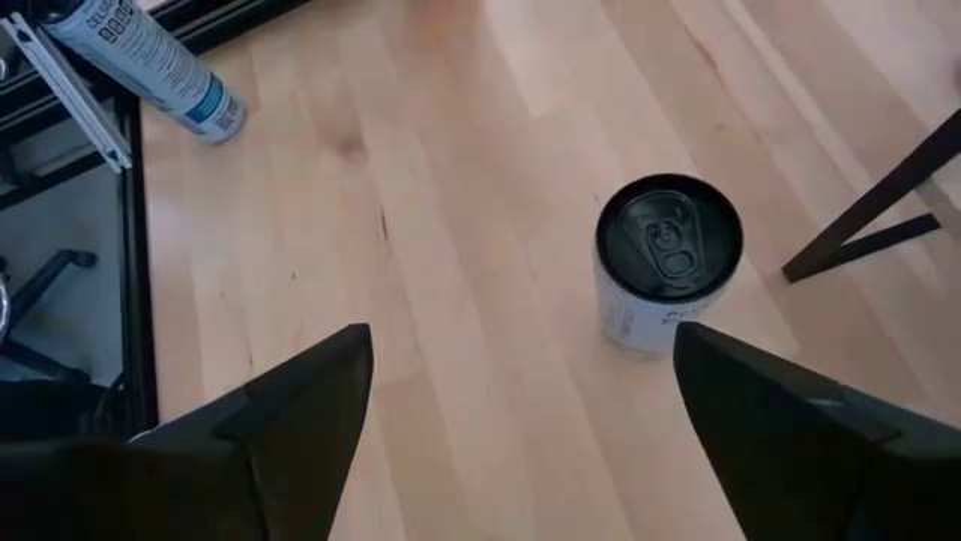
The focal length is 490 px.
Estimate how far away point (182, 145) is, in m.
0.488
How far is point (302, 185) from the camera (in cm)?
43.5
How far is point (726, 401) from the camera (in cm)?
8.8
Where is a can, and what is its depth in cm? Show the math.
Position in the image: (668, 235)
Edges: (595, 262), (738, 262)
Span in pixels = 738 - 595 = 143 px
Actual span ~ 5.2 cm
Depth = focal length * actual span / span in pixels = 490 * 5.2 / 143 = 17.8 cm
